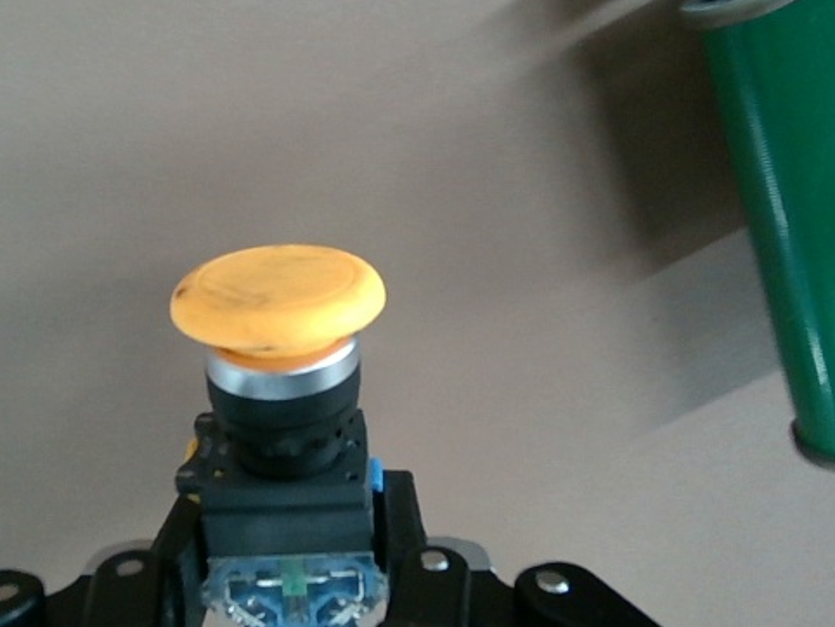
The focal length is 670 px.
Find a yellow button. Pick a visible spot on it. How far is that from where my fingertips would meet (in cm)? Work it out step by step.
Where the fingertips would meet: pixel (301, 509), depth: about 16.4 cm
Yellow button: pixel (274, 303), depth: about 11.6 cm
Ahead = object depth - fingertip depth = 11.6 - 16.4 = -4.8 cm
Right of the fingertips: about -0.2 cm
Down from the fingertips: about -5.4 cm
Straight-line distance = sqrt(ahead^2 + right^2 + down^2) = sqrt((-4.8)^2 + (-0.2)^2 + (-5.4)^2) = 7.2 cm
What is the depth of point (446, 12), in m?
0.211
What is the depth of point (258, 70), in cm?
20.9
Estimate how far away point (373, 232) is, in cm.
23.3
